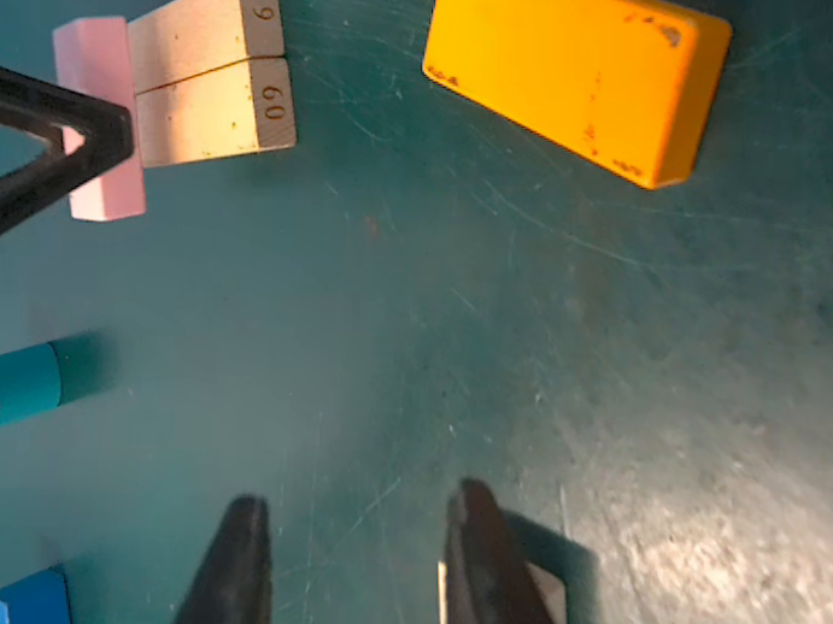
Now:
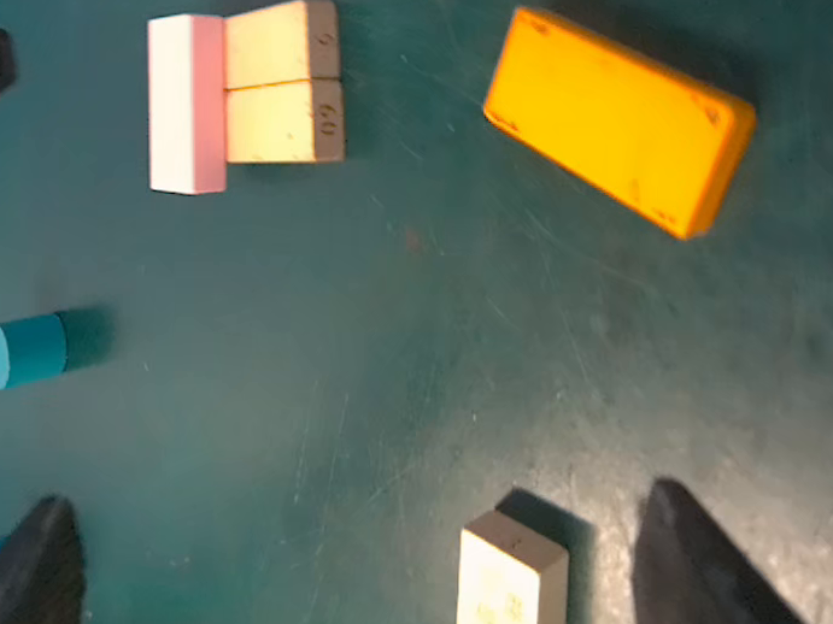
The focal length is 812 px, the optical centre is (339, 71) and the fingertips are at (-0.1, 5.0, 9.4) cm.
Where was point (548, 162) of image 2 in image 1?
[499, 119]
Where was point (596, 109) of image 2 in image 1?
[538, 46]
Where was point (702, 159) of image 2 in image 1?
[662, 91]
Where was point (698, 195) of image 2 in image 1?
[663, 136]
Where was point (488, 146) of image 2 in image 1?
[439, 109]
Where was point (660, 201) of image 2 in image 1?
[620, 149]
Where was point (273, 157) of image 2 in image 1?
[219, 151]
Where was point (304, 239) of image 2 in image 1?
[266, 240]
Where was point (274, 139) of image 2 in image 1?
[218, 131]
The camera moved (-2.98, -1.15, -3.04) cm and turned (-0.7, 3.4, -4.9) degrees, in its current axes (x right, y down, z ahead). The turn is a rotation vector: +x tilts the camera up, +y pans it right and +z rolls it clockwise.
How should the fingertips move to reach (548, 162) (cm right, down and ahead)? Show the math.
In image 1: (499, 119)
Lens distortion: small
Corrected for the turn = (499, 119) rotated by (0.7, -3.4, 4.9) degrees = (445, 120)
Disparity in x = 445 − 548 = -103 px
Pixels from centre = 445 − 339 = 106 px
Depth = (focal length × move right − pixels from centre × move ahead) / disparity = (812 × (-2.98) − 106 × (-3.04)) / (-103) = (-2419.76 − (-322.24)) / (-103) = -2097.52 / (-103) = 20.4 cm
Right of the camera ≈ 5.3 cm
Down from the camera ≈ 2.1 cm
Offset = (right, down, depth) − fingertips = (5.3, 2.1, 20.4) − (-0.1, 5.0, 9.4) = (5.4, -2.9, 11.0) cm
Would the fingertips close on that exact spot? no
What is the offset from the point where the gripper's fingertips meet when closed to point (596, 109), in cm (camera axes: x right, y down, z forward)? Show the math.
In image 1: (538, 46)
Lens distortion: small
Corrected for the turn = (538, 46) rotated by (0.7, -3.4, 4.9) degrees = (490, 51)
Disparity in x = 490 − 596 = -106 px
Pixels from centre = 490 − 339 = 151 px
Depth = (focal length × move right − pixels from centre × move ahead) / disparity = (812 × (-2.98) − 151 × (-3.04)) / (-106) = (-2419.76 − (-459.04)) / (-106) = -1960.72 / (-106) = 18.5 cm
Right of the camera = (x − centre x) × depth / focal length = (596 − 339) × 18.5 / 812 = 5.9 cm
Down from the camera = (y − centre y) × depth / focal length = (109 − 71) × 18.5 / 812 = 0.9 cm
Offset = (right, down, depth) − fingertips = (5.9, 0.9, 18.5) − (-0.1, 5.0, 9.4) = (6.0, -4.1, 9.1) cm
Would the fingertips close on that exact spot? no
